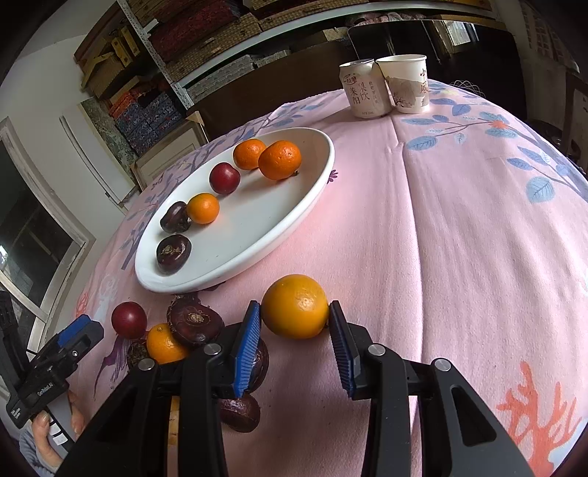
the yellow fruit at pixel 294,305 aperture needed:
3.5 centimetres
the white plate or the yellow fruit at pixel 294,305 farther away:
the white plate
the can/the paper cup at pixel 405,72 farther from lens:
the can
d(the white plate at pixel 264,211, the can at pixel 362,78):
23.1 centimetres
